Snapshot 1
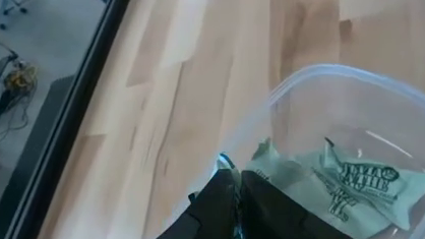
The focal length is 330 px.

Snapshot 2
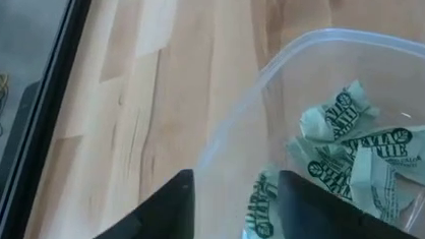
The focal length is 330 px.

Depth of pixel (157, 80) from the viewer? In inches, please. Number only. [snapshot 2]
10.8
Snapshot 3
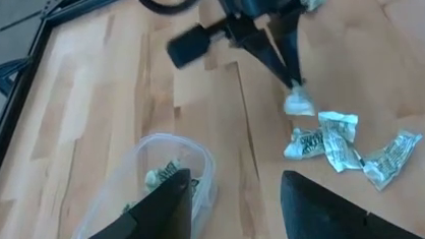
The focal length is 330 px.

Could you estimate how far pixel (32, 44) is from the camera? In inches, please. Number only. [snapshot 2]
99.9
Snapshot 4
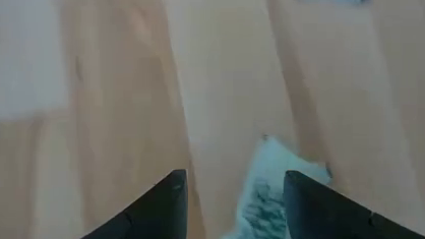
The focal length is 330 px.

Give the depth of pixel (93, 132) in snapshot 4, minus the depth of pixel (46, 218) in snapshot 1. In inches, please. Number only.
-7.4
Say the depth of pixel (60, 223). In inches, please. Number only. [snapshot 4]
4.7
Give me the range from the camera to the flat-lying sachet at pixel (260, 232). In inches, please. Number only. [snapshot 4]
4.8
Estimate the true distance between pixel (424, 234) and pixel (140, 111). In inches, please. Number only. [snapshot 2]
8.1
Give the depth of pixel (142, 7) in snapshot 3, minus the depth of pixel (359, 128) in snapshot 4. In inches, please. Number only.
17.5
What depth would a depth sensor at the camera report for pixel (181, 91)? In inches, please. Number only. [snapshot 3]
16.4
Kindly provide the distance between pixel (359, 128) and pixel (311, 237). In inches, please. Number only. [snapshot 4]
2.7
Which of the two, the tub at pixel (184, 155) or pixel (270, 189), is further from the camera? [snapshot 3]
tub at pixel (184, 155)
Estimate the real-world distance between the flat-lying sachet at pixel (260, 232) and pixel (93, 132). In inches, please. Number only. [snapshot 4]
2.9
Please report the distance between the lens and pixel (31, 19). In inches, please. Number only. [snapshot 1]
133.4
